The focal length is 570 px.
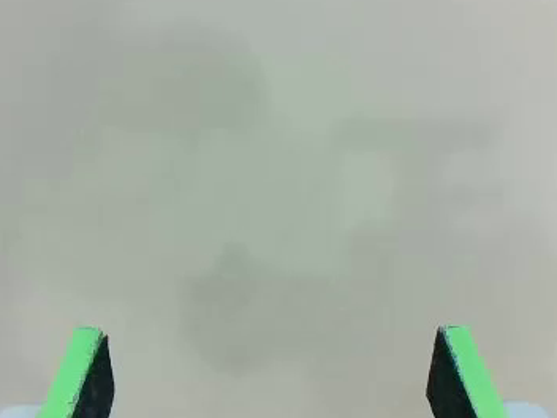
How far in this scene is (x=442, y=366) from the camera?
0.129 meters

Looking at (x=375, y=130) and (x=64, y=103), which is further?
(x=375, y=130)

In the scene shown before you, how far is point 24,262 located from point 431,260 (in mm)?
196

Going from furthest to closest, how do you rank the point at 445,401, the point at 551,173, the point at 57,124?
the point at 551,173 → the point at 57,124 → the point at 445,401

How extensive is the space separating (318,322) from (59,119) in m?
0.154

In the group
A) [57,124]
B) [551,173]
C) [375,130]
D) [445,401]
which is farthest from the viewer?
[551,173]

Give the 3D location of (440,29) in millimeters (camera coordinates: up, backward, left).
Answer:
(98, -298, -90)

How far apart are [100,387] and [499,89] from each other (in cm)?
26.6

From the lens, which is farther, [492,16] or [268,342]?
[492,16]

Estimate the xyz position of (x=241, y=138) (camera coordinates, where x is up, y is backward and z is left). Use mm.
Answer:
(33, -268, 17)

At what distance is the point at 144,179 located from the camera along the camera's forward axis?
25.7 centimetres

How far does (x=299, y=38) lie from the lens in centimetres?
27.9

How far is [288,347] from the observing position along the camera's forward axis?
26.4 centimetres

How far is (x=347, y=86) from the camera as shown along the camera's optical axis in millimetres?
283

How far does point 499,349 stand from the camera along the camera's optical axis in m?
0.289

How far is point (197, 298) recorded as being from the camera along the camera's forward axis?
0.257 metres

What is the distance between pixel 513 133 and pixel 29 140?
0.253 metres

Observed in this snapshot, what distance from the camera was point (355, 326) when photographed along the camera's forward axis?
27.2 centimetres

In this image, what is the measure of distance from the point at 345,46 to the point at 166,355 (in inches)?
6.88

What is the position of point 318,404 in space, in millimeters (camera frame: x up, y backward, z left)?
(-94, -265, -20)

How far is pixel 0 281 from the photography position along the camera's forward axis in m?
0.238

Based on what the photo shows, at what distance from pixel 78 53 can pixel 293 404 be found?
196 millimetres

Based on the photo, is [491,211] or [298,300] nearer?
[298,300]
